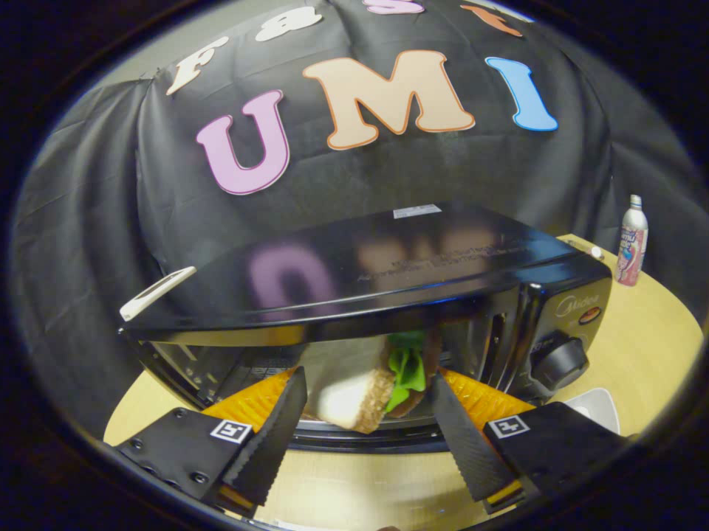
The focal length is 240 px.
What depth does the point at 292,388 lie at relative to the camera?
109 mm

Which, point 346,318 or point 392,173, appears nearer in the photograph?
point 346,318

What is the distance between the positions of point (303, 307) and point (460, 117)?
1.999ft

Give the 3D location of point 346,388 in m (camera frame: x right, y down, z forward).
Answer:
(-0.006, 0.082, 0.125)

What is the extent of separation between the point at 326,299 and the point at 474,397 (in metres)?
0.088

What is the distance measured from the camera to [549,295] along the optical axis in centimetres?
6.8

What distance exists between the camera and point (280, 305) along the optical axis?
10.4 centimetres

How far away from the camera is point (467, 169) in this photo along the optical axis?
49.7 centimetres

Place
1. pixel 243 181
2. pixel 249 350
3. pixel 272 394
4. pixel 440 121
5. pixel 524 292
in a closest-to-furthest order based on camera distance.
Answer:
pixel 524 292
pixel 272 394
pixel 249 350
pixel 440 121
pixel 243 181

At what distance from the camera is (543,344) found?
0.080 metres

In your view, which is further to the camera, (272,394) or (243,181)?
(243,181)

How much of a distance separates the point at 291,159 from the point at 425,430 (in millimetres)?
634

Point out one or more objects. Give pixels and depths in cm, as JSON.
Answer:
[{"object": "toaster oven", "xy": [363, 287], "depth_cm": 10.4}, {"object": "sandwich", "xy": [371, 387], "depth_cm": 12.0}]

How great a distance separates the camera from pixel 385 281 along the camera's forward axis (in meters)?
0.105

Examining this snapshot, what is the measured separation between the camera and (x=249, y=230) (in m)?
0.630

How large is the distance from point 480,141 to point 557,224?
0.350m

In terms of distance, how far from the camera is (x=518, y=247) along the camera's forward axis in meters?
0.107

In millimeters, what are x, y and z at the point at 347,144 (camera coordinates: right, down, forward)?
(-21, -325, 503)
